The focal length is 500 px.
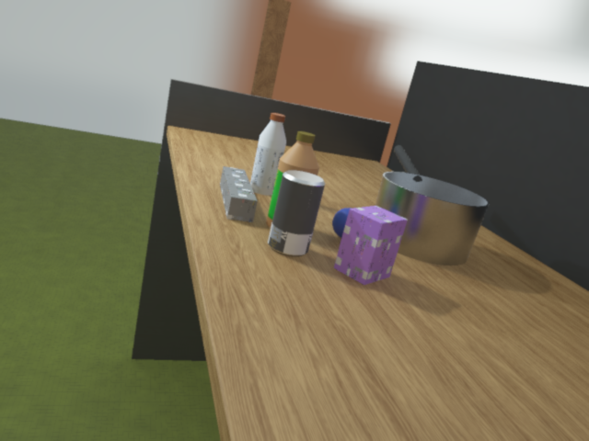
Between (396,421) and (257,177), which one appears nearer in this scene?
(396,421)

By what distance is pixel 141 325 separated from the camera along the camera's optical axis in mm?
1784

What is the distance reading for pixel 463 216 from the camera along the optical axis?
867mm

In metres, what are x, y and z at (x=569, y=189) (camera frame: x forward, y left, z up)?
(1.069, -0.582, 0.065)

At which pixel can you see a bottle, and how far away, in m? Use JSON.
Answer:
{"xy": [269, 155], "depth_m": 1.040}

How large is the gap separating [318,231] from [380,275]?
190mm

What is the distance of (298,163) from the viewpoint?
0.84 metres

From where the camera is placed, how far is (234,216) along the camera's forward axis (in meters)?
0.87

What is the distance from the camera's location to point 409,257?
89.5cm

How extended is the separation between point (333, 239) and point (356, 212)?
172mm

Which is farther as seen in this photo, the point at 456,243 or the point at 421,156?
the point at 421,156

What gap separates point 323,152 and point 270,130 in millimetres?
699

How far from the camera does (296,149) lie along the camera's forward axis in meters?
0.85

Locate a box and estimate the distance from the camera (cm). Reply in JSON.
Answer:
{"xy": [370, 243], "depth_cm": 72.1}

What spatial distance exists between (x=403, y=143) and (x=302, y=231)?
1.08 m

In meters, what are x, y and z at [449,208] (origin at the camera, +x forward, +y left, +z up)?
(0.857, -0.263, 0.021)

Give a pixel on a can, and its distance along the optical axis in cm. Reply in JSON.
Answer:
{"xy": [295, 213], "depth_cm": 75.1}

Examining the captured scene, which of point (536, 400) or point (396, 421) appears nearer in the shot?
point (396, 421)

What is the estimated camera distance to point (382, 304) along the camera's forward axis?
68.8 cm

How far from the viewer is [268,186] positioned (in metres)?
1.06
